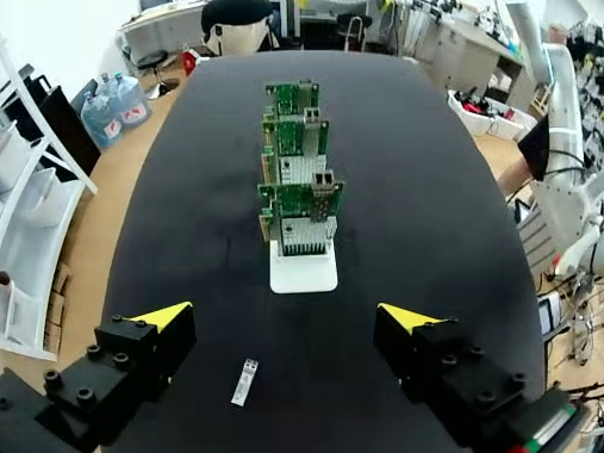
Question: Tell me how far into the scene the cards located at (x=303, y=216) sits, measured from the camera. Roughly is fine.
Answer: The cards located at (x=303, y=216) sits about 22 cm away.

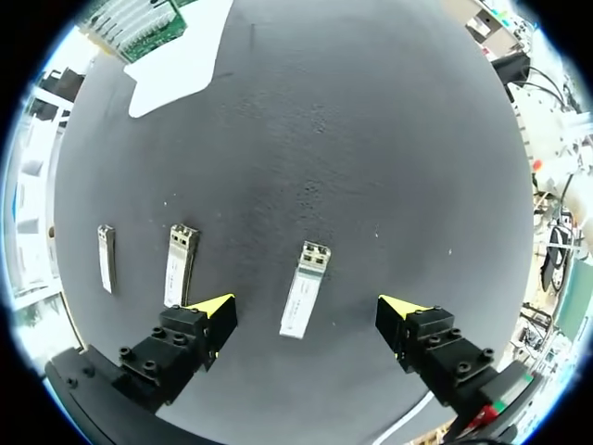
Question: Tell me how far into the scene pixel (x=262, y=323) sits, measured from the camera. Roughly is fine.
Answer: Pixel (x=262, y=323) sits about 11 cm away.

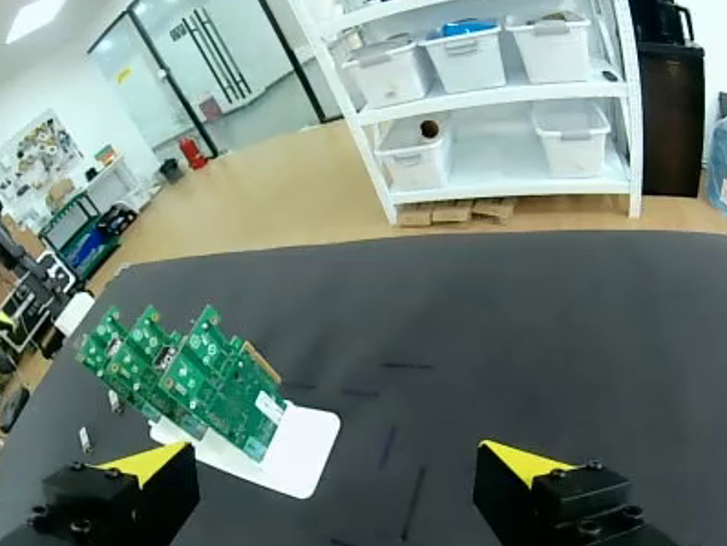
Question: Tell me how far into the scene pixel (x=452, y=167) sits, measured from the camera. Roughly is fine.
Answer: Pixel (x=452, y=167) sits about 169 cm away.

